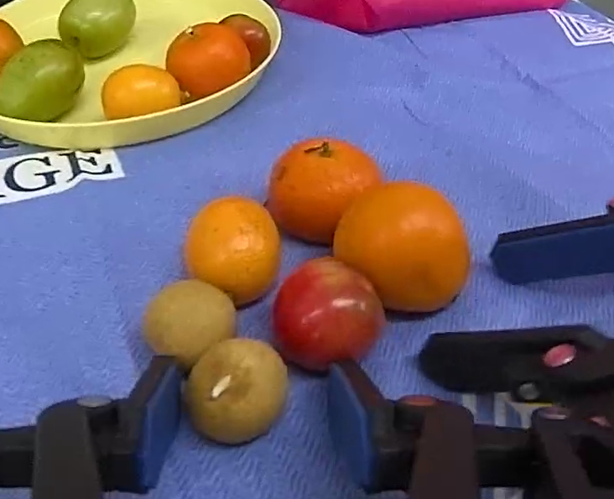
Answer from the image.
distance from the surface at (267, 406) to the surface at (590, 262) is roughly 4.3 inches
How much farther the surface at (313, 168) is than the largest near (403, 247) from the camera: 1.5 inches.
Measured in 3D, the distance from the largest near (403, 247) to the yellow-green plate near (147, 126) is 5.4 inches.
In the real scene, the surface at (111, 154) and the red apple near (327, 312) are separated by 5.8 inches, point to point.
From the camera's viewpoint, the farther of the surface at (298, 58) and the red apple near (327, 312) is the surface at (298, 58).
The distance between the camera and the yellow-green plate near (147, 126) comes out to 10.2 inches.
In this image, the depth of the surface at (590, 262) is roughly 7.2 inches.
